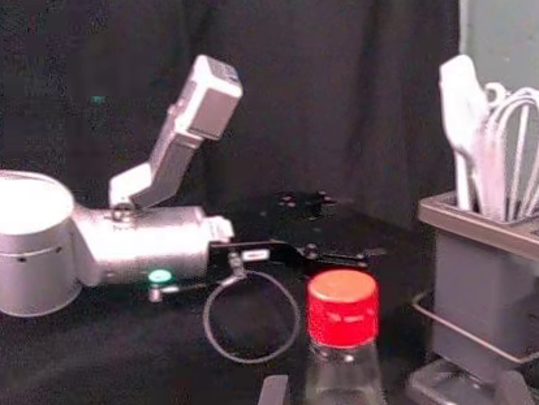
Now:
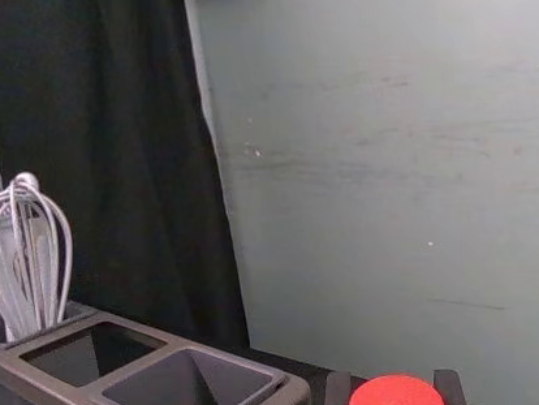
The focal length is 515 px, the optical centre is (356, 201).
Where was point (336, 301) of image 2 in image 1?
out of view
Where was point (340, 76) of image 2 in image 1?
out of view
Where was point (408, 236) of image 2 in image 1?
out of view
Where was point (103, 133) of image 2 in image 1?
[371, 56]
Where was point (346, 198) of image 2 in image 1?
out of view
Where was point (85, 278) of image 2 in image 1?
[334, 185]
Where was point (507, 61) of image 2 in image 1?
out of view
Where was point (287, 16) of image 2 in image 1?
out of view
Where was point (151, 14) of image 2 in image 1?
out of view
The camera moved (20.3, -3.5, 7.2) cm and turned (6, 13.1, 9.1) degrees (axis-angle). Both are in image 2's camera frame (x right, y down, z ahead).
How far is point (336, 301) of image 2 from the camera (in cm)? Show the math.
Match in image 1: out of view, so can't triangulate
Estimated depth ≈ 88.2 cm
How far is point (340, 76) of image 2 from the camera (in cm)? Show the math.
Match in image 1: out of view, so can't triangulate
Estimated depth ≈ 77.2 cm
